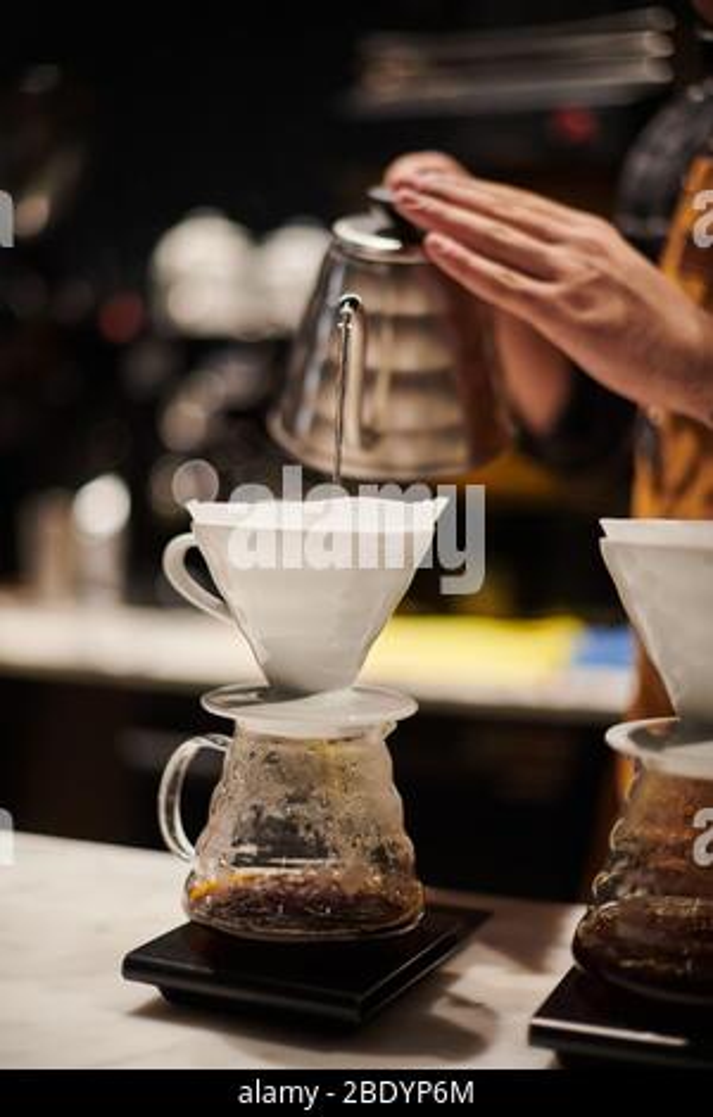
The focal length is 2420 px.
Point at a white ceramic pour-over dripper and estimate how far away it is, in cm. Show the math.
Location: (305, 578)
Opposite edges: (174, 588), (417, 566)
Apparent size = √((417 - 174)² + (588 - 566)²) = 244 px
Physical size ≈ 12.1 cm
Depth = focal length · physical size / apparent size = 2420 · 12.1 / 244 = 120.0 cm
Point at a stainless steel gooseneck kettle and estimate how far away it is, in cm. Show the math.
Location: (388, 362)
Opposite edges: (371, 191), (409, 478)
Apparent size = √((409 - 371)² + (478 - 191)²) = 290 px
Physical size ≈ 17.9 cm
Depth = focal length · physical size / apparent size = 2420 · 17.9 / 290 = 149.4 cm
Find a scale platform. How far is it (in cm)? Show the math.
Location: (298, 968)
Opposite edges: (127, 977), (483, 920)
Apparent size = √((483 - 127)² + (977 - 920)²) = 361 px
Physical size ≈ 17.9 cm
Depth = focal length · physical size / apparent size = 2420 · 17.9 / 361 = 120.0 cm
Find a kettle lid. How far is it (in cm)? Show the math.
Location: (381, 231)
Opposite edges: (343, 217), (419, 245)
Apparent size = √((419 - 343)² + (245 - 217)²) = 81 px
Physical size ≈ 5.0 cm
Depth = focal length · physical size / apparent size = 2420 · 5.0 / 81 = 149.4 cm
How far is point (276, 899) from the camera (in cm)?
121.3
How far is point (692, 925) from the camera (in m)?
1.142
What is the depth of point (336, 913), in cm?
121.4
